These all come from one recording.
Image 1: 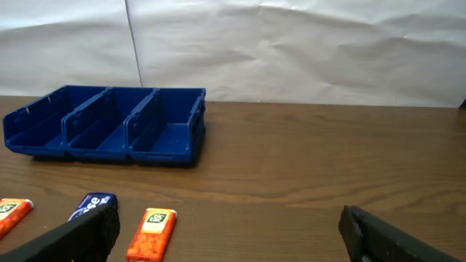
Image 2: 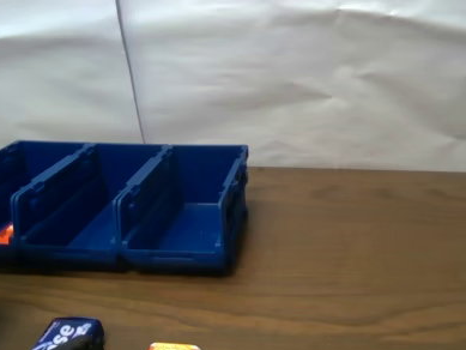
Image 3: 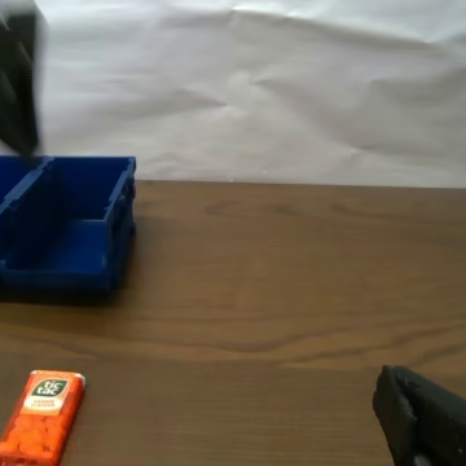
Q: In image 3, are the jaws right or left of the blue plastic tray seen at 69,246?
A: right
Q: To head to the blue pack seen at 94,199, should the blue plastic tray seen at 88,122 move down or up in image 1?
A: down
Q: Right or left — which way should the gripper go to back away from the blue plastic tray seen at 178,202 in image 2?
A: right
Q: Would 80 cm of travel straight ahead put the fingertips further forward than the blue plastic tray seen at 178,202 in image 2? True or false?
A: true
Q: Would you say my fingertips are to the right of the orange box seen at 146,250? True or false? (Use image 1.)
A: true
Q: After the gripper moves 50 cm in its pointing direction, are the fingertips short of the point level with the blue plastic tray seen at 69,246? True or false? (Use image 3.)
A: false
